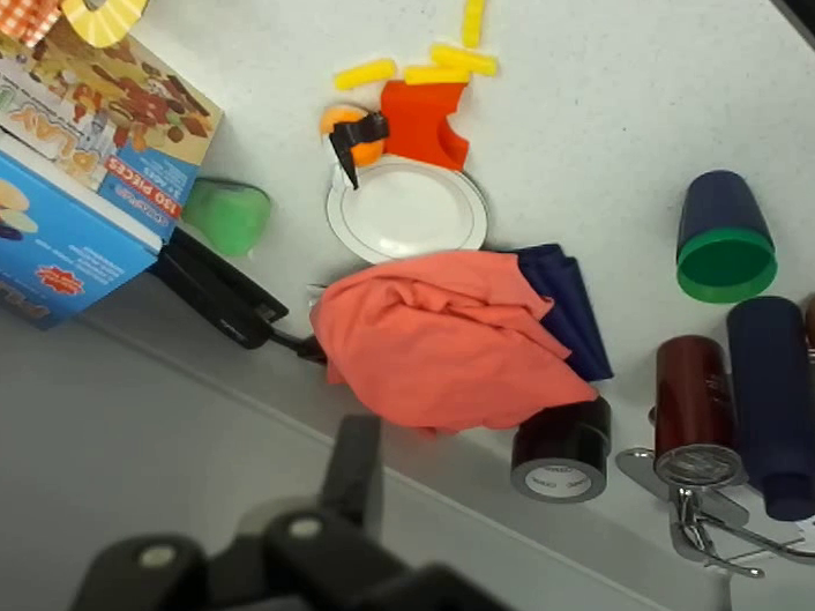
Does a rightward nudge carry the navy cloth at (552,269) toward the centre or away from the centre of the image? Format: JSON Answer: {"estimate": "away from the centre"}
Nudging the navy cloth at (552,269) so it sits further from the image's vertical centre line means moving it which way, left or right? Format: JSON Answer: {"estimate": "right"}
